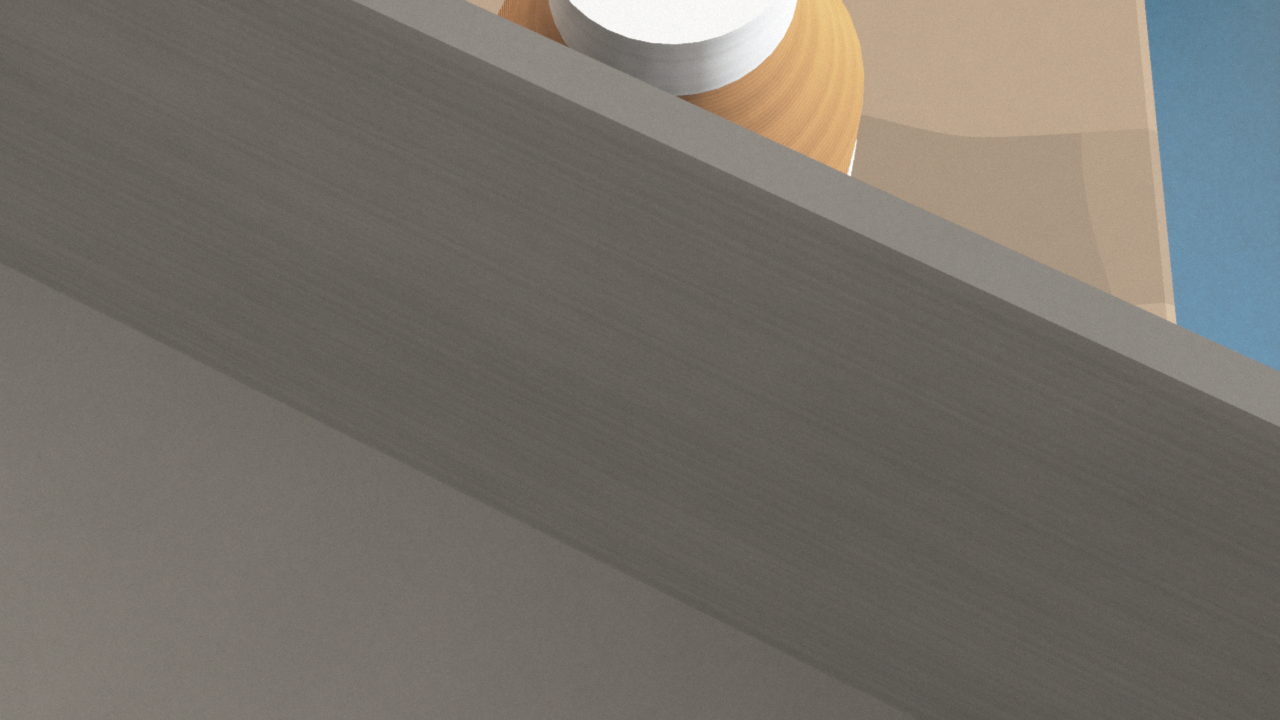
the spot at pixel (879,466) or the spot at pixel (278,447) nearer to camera It's the spot at pixel (879,466).
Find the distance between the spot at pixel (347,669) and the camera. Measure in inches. 13.6 in.
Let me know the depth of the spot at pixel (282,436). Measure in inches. It's about 14.1 in away.
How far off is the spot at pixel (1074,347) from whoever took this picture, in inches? The depth is 7.4 in.
